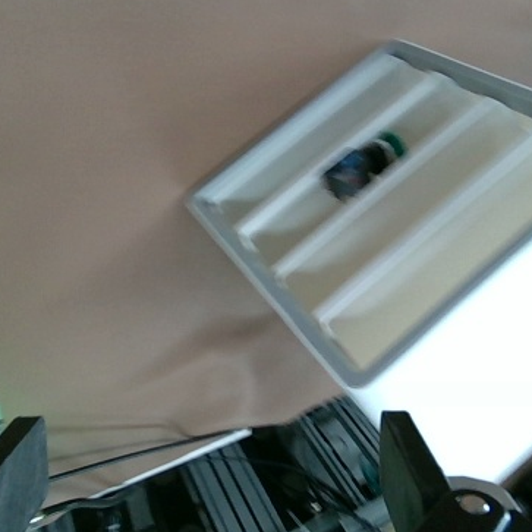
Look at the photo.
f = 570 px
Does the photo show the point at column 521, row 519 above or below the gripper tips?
below
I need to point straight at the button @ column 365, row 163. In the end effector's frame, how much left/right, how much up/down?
115 millimeters to the right, then 76 millimeters up
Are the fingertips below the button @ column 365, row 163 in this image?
yes
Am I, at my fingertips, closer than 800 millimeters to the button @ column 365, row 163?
yes
